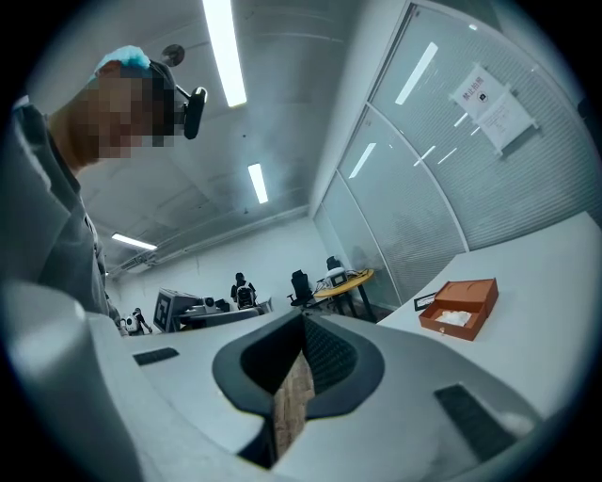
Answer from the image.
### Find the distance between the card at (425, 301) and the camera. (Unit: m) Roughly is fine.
0.56m.

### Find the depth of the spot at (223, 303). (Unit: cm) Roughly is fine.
346cm.

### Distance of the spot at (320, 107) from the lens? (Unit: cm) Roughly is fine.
203cm.

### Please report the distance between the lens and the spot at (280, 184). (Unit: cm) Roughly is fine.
375cm.

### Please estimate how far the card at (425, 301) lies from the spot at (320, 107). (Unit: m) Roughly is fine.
3.08m.

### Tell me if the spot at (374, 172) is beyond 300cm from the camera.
No.

